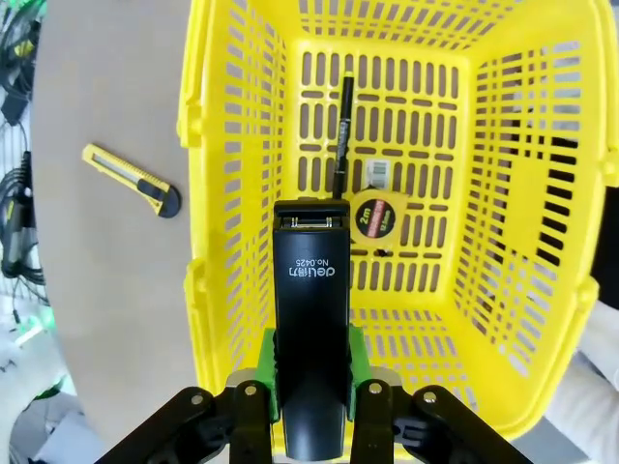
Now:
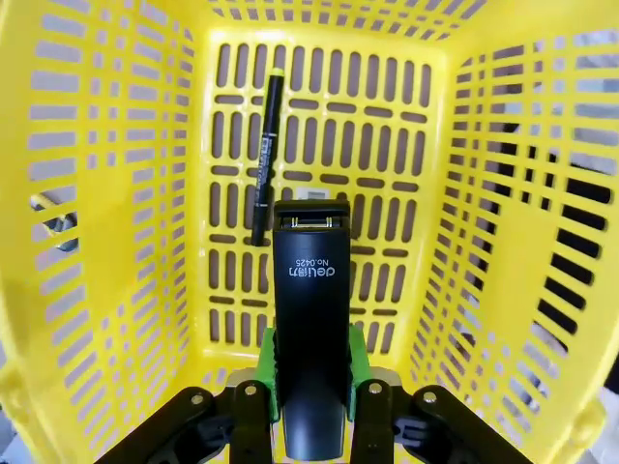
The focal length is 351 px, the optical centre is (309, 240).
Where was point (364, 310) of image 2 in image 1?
[416, 254]
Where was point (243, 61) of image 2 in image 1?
[321, 65]
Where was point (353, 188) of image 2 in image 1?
[406, 158]
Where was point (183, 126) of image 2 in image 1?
[280, 113]
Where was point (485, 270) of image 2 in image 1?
[505, 209]
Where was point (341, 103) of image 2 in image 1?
[395, 97]
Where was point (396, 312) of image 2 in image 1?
[440, 255]
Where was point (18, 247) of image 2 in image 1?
[219, 174]
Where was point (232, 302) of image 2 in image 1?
hidden
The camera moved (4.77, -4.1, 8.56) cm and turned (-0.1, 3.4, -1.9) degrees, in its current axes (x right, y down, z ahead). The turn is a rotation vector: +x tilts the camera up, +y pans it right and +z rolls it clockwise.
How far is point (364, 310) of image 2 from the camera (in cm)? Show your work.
Match in image 1: (416, 254)
Lens distortion: small
With the camera's turn undone = (416, 254) rotated by (0.1, -3.4, 1.9) degrees = (393, 256)
Parallax in y = 256 - 310 = -54 px
Pixels from centre = 256 - 240 = 16 px
Depth = (focal length * move down - pixels from centre * move ahead) / parallax = (351 * (-4.1) - 16 * 8.56) / (-54) = (-1439.1 - 136.96) / (-54) = -1576.06 / (-54) = 29.2 cm
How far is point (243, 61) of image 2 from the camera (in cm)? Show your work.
Match in image 1: (321, 65)
Lens distortion: too large to triangulate
Depth by eye ~ 23.6 cm
